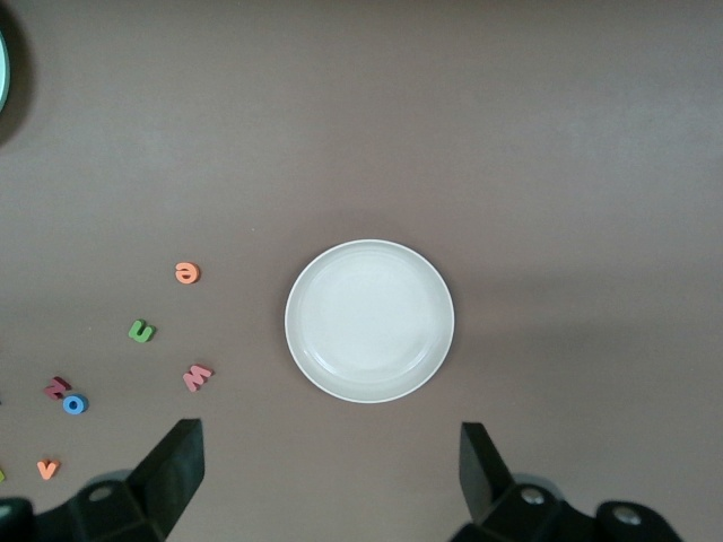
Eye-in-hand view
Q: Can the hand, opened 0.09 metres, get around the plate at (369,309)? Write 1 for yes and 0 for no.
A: 0
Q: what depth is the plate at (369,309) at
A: ~0.528 metres
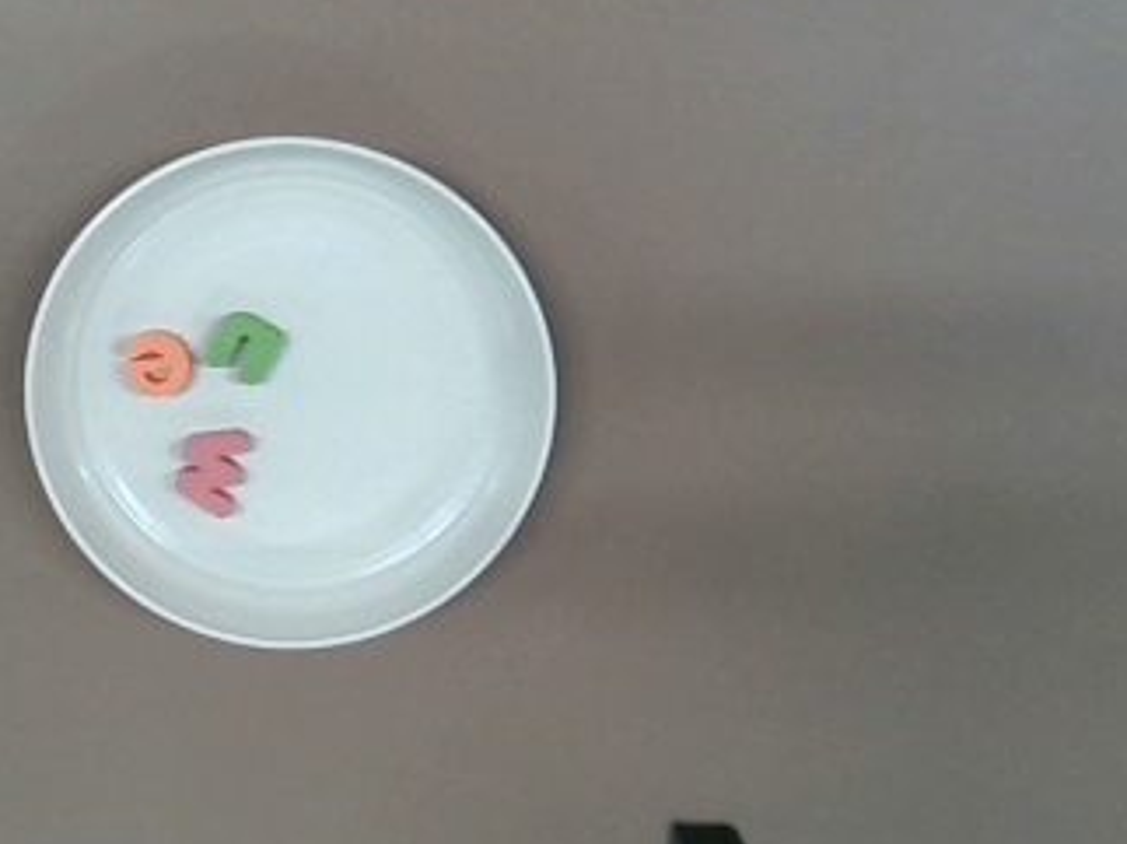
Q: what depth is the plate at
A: ~0.534 metres
